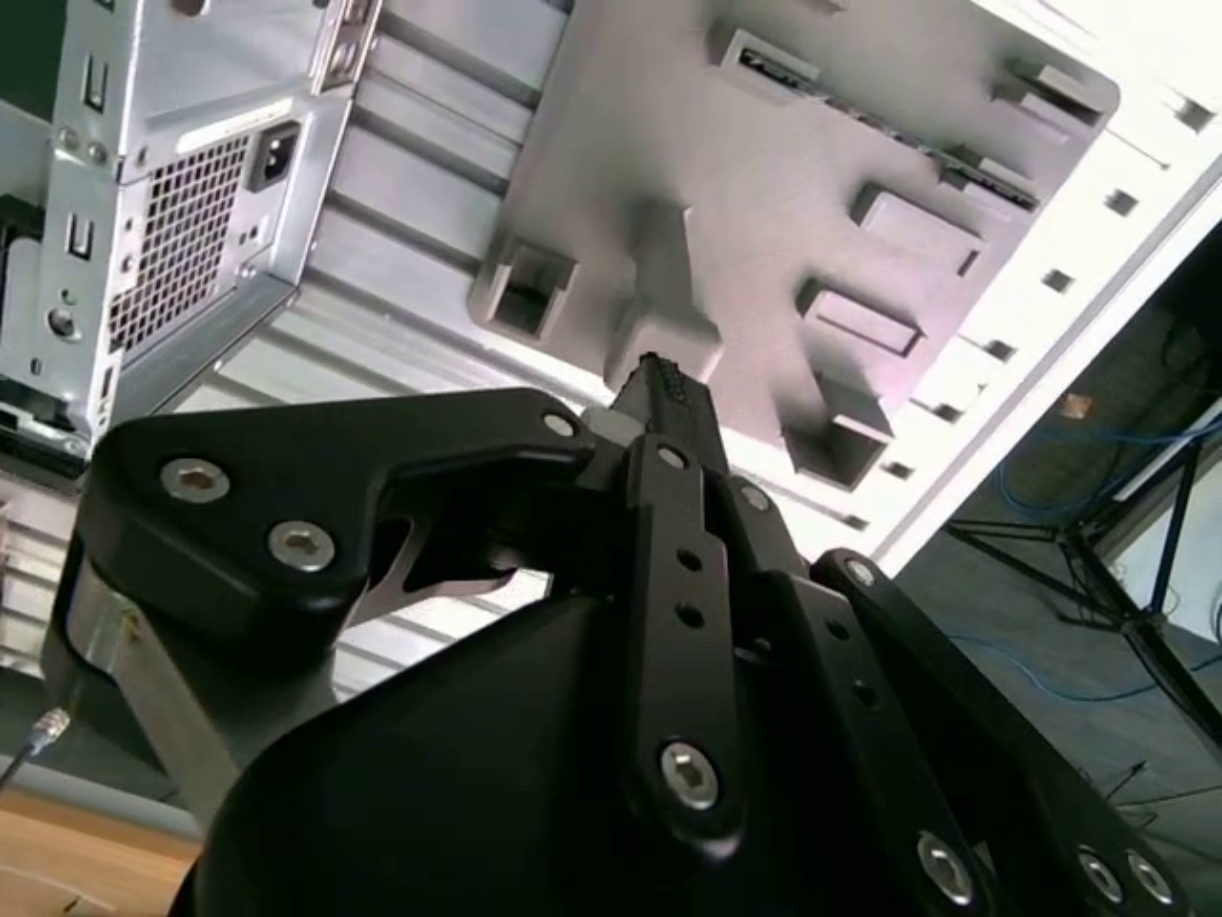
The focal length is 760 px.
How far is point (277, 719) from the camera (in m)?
0.07
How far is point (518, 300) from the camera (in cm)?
33.5
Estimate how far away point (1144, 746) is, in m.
1.78
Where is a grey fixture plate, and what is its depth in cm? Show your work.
Pixel: (642, 123)
Edges: (544, 89), (995, 275)
Size in the image = √((995 - 544)² + (275 - 89)²) = 488 px
Physical size ≈ 21.7 cm
Depth = focal length × physical size / size in the image = 760 × 21.7 / 488 = 33.8 cm
